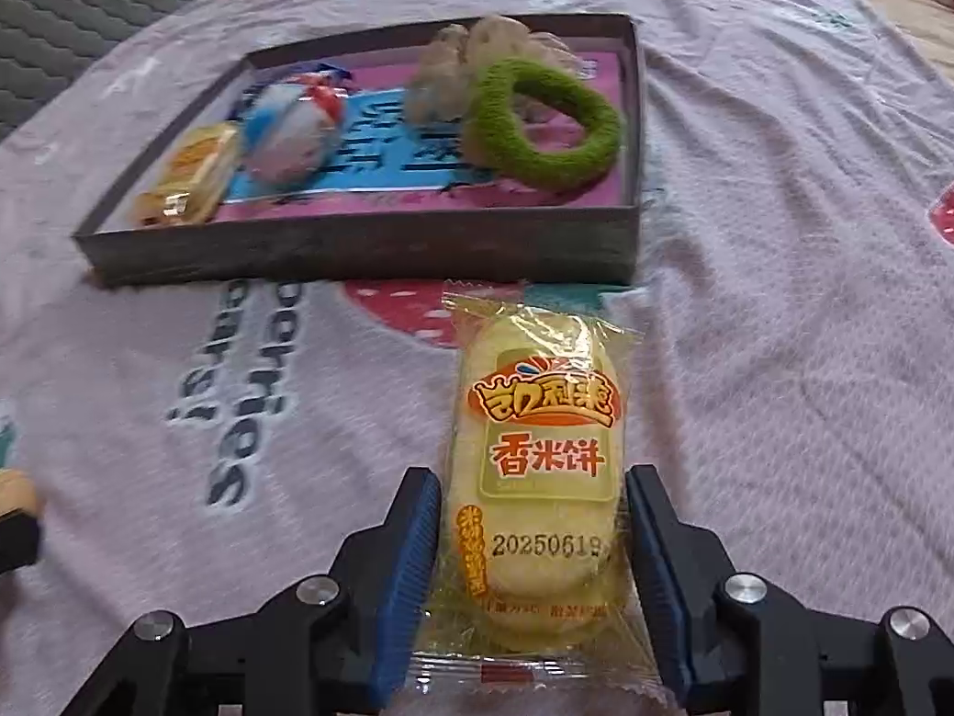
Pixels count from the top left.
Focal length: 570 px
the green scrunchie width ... 6.8 cm
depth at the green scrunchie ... 22.8 cm
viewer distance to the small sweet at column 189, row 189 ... 24.9 cm
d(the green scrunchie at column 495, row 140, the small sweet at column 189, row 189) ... 16.6 cm
